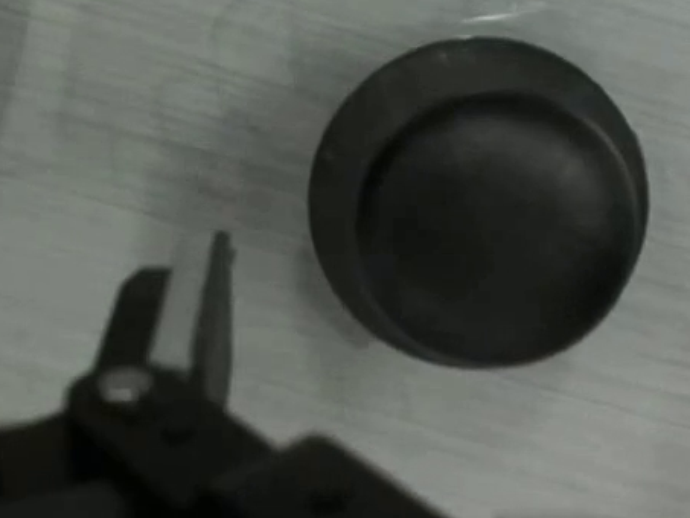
Verify: the spot at <124, 442> has smaller depth from the camera than the spot at <241, 38>. Return a boolean. true
I need the actual distance from the spot at <154, 436> to the spot at <241, 38>, not the on-screen one. 0.137 meters
Tell me how far it is between the spot at <536, 390> and the spot at <43, 401>. 0.108 meters
How far off is the spot at <38, 20> from the spot at <124, 442>? 0.146 meters
Is the spot at <591, 427> out past 0.4 meters from the camera? Return a boolean. false
Distance from camera: which is greater, the spot at <43, 401> or the spot at <154, 436>? the spot at <43, 401>
Depth to the spot at <536, 390>, please. 0.248 meters
